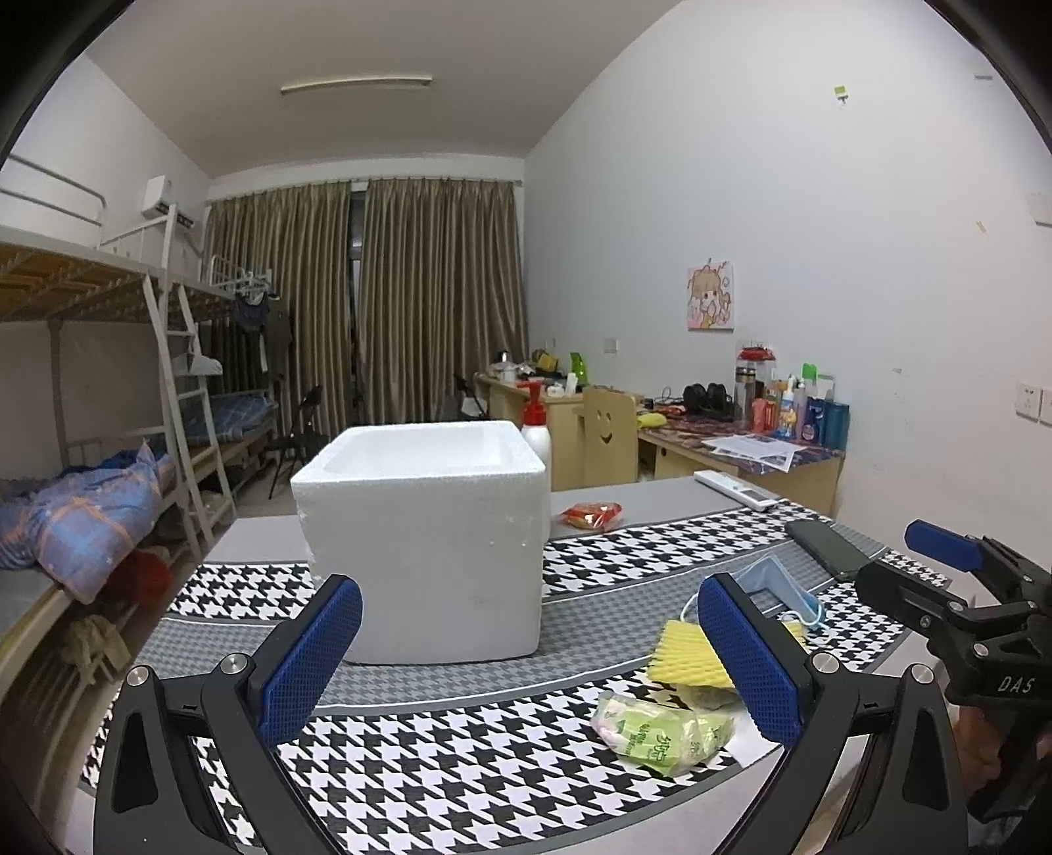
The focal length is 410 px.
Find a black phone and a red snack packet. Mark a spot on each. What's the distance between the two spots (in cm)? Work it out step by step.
Black phone: at (823, 544), depth ≈ 43.2 cm
Red snack packet: at (586, 515), depth ≈ 54.5 cm
Difference in the image plane ≈ 32.1 cm
Depth difference = 54.5 − 43.2 = 11.3 cm
Distance = √(difference in the image plane² + depth difference²) = √(32.1² + 11.3²) = 34.0 cm
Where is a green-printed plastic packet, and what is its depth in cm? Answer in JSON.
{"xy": [670, 740], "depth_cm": 19.3}
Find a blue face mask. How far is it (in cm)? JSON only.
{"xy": [765, 574], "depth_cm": 36.4}
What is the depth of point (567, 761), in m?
0.20
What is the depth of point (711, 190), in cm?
138.9
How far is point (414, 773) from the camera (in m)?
0.19
